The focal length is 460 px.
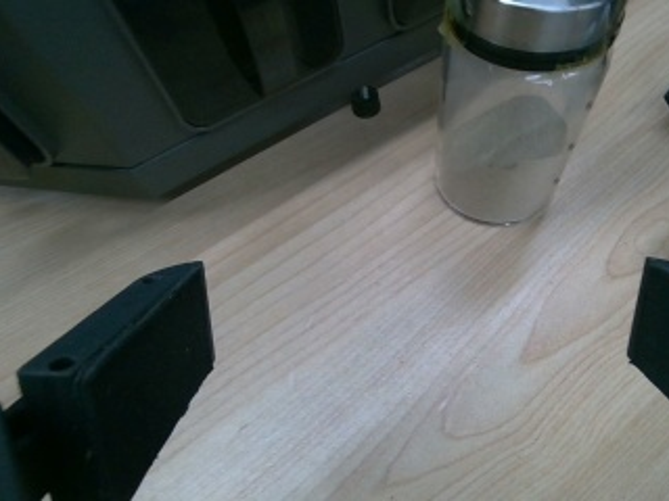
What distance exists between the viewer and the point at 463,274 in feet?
0.63

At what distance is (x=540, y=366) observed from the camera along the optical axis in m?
0.17

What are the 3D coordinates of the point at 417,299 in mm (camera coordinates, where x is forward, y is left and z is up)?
(188, -35, -20)

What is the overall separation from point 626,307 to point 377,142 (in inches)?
5.53

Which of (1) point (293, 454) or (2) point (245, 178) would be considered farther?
(2) point (245, 178)

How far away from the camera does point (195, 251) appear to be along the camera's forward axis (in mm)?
214

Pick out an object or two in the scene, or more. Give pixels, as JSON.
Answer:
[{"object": "glass jar", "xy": [515, 115]}]

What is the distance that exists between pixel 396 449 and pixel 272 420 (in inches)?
1.83

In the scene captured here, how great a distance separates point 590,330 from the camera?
17.1cm

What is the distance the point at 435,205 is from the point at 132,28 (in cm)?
13.9

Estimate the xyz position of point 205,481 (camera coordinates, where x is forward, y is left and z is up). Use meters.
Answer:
(0.162, 0.045, -0.081)

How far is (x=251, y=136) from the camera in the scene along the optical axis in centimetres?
22.3

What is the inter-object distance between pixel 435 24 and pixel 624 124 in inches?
4.47

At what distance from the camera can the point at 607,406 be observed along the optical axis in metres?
0.16

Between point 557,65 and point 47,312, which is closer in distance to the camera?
point 557,65

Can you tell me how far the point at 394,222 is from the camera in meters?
0.21

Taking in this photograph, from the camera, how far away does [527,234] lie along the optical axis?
0.20 m
